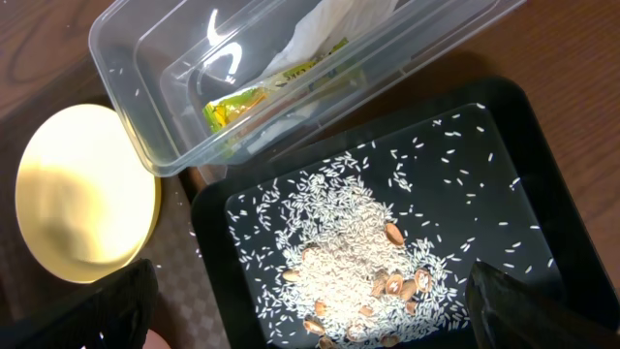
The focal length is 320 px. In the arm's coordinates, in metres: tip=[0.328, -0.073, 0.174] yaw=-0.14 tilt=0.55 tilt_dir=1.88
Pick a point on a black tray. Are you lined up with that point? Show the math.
Black tray: pixel (494, 92)
Where the gripper would land: (361, 226)
Offset right in the picture ≈ 0.098 m
Offset up in the picture ≈ 0.102 m
Picture right, in the arm's axes = (cos(yaw), sin(yaw)) = (cos(-0.14), sin(-0.14)) = (0.990, -0.140)
Picture up, in the arm's axes = (-sin(yaw), cos(yaw)) = (0.140, 0.990)
Move = offset right × picture right + offset up × picture up = 0.098 × (0.990, -0.140) + 0.102 × (0.140, 0.990) = (0.111, 0.087) m
Goal = tip + move = (0.328, -0.073) + (0.111, 0.087) = (0.439, 0.014) m
Distance to move = √(0.111² + 0.087²) = 0.141 m
Lined up (within 0.02 m)? 0.141 ≥ 0.02, so no
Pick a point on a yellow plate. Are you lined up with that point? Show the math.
Yellow plate: pixel (87, 190)
Where the gripper would land: (361, 226)
Offset right in the picture ≈ -0.299 m
Offset up in the picture ≈ 0.029 m
Picture right, in the arm's axes = (cos(yaw), sin(yaw)) = (cos(-0.14), sin(-0.14)) = (0.990, -0.140)
Picture up, in the arm's axes = (-sin(yaw), cos(yaw)) = (0.140, 0.990)
Move = offset right × picture right + offset up × picture up = -0.299 × (0.990, -0.140) + 0.029 × (0.140, 0.990) = (-0.292, 0.071) m
Goal = tip + move = (0.328, -0.073) + (-0.292, 0.071) = (0.036, -0.002) m
Distance to move = √((-0.292)² + 0.071²) = 0.301 m
Lined up (within 0.02 m)? 0.301 ≥ 0.02, so no
